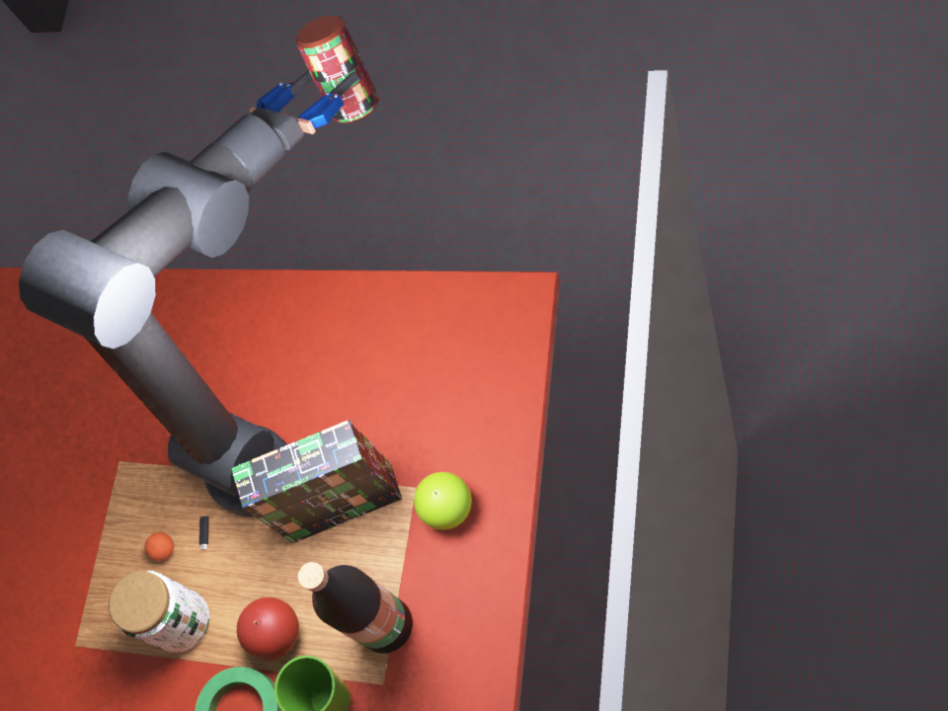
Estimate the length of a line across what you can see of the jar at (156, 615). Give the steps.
Real span: about 8.5 cm
Endpoints: (146, 642), (171, 580)
Span in the image = sqrt((171 - 146)^2 + (642 - 580)^2) = 67 px
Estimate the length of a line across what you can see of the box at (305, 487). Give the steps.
Real span: about 19.8 cm
Endpoints: (248, 511), (383, 456)
Span in the image = sqrt((383 - 248)^2 + (511 - 456)^2) = 146 px
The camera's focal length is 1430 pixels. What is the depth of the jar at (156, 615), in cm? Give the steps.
Depth = focal length * real span / span in the image = 1430 * 8.5 / 67 = 181.4 cm
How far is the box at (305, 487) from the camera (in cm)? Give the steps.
Depth = focal length * real span / span in the image = 1430 * 19.8 / 146 = 193.9 cm
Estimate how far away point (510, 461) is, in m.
1.929
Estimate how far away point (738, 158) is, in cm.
299.1
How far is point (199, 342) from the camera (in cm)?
210.5
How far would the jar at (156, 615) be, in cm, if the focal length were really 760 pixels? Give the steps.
Depth = focal length * real span / span in the image = 760 * 8.5 / 67 = 96.4 cm
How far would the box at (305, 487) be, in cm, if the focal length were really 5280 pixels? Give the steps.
Depth = focal length * real span / span in the image = 5280 * 19.8 / 146 = 716.1 cm
